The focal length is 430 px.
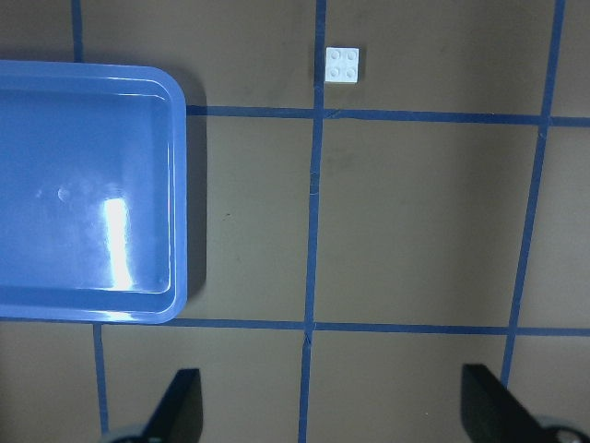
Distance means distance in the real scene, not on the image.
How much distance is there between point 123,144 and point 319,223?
223 millimetres

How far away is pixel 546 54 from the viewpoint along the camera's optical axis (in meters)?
0.431

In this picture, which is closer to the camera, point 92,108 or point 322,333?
point 92,108

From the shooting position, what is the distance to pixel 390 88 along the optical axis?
17.27 inches

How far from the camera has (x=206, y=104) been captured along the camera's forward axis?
1.451ft

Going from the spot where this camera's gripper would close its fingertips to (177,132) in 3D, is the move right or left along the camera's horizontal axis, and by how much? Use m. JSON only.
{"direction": "left", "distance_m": 0.128}

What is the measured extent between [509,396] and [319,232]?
0.355 metres

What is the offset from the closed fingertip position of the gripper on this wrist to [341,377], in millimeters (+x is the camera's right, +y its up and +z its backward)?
(41, -128, -352)

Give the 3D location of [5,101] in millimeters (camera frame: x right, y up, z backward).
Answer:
(-301, 124, -441)

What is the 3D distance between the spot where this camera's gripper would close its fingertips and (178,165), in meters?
0.317

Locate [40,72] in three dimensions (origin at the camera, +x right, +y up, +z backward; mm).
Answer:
(-244, 142, -405)

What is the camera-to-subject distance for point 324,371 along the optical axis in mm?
510

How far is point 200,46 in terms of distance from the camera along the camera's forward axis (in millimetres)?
430

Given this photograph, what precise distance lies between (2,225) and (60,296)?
0.100 m

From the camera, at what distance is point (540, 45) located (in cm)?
42.9

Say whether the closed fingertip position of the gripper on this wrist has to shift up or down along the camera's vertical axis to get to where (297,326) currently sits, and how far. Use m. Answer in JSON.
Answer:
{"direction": "down", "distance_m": 0.064}

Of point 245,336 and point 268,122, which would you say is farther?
point 245,336

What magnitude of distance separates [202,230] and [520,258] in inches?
14.00

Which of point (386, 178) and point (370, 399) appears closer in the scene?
point (386, 178)

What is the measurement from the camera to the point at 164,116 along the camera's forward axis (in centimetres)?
44.3

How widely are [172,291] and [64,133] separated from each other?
0.661 ft

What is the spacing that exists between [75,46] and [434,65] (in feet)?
1.193

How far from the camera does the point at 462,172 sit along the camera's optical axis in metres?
0.458

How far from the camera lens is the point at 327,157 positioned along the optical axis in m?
0.454

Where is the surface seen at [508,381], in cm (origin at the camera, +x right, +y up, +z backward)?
(25.4, -19.2, -51.4)
